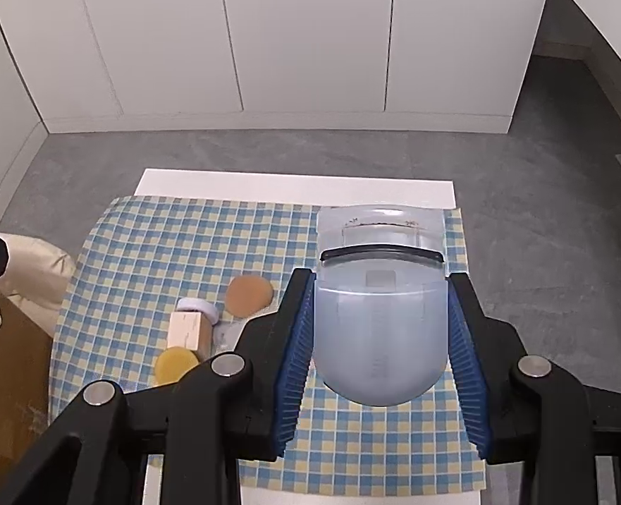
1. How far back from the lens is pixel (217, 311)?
0.565 meters
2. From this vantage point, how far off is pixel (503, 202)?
1.208 meters
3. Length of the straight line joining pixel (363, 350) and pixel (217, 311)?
0.474 meters
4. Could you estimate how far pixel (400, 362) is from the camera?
0.113 meters
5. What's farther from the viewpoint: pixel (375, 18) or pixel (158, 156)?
pixel (158, 156)
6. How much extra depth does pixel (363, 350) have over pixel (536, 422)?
0.051 meters
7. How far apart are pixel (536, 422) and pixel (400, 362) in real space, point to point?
0.051 meters
